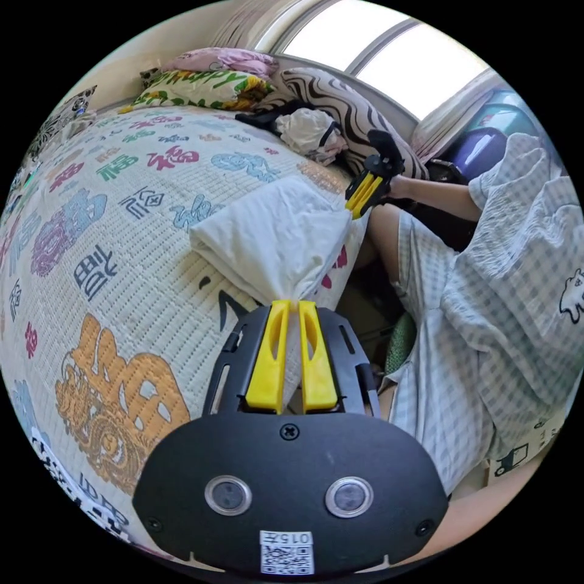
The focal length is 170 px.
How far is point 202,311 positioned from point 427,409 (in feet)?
0.957

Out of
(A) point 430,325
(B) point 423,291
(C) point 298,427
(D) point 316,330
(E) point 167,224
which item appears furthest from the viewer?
(B) point 423,291

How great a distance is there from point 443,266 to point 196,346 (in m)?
0.449

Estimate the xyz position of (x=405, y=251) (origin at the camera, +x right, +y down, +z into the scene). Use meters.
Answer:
(0.277, -0.115, 0.363)

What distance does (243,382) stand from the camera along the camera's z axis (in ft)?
0.217

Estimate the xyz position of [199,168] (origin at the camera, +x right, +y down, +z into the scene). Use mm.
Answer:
(-184, -251, 244)

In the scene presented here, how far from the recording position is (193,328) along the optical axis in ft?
0.520

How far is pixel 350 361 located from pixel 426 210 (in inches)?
31.26

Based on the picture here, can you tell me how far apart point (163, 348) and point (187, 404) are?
0.194 feet

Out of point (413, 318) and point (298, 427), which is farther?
point (413, 318)

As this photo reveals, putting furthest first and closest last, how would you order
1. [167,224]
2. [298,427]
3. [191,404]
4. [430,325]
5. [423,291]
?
[423,291] > [430,325] > [167,224] > [191,404] > [298,427]

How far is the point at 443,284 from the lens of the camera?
25.0cm

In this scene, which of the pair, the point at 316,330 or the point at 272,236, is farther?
the point at 272,236

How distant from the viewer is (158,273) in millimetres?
159

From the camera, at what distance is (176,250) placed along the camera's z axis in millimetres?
177

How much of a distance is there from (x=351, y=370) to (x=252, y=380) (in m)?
0.045

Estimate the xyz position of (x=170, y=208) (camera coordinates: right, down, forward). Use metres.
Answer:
(-0.182, -0.131, 0.192)

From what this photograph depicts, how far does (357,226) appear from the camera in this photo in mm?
407

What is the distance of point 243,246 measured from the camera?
18.5 centimetres

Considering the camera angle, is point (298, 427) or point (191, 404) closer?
point (298, 427)

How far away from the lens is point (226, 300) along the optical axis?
18.7 cm

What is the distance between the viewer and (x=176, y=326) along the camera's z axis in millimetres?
151

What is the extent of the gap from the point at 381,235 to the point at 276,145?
461 mm
